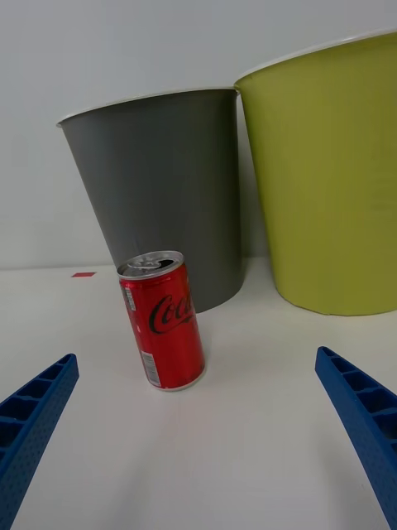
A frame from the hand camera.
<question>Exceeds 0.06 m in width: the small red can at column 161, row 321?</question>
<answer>No.</answer>
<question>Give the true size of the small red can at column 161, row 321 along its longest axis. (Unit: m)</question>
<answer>0.113 m.</answer>
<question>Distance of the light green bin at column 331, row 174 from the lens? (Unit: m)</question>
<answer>0.266 m.</answer>
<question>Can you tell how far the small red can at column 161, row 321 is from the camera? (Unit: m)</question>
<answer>0.236 m.</answer>
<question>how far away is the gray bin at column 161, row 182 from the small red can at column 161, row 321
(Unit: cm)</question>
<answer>14.3 cm.</answer>
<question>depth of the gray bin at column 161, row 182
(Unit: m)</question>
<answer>0.312 m.</answer>
